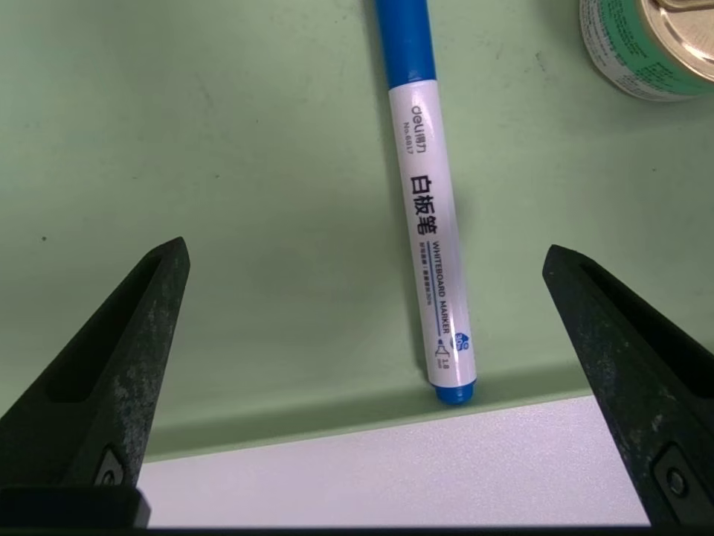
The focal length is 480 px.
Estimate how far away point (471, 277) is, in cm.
17.2
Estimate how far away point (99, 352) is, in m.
0.085
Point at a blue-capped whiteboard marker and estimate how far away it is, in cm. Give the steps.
Pixel: (431, 246)
Endpoints: (404, 204), (453, 197)
Apparent size = sqrt((453 - 404)^2 + (204 - 197)^2) = 49 px
Real size: about 1.6 cm
Depth = focal length * real size / apparent size = 480 * 1.6 / 49 = 15.7 cm
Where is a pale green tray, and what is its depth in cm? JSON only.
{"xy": [38, 148], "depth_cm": 16.7}
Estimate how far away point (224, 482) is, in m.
0.191
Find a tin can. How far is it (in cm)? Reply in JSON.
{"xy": [677, 51], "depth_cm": 12.4}
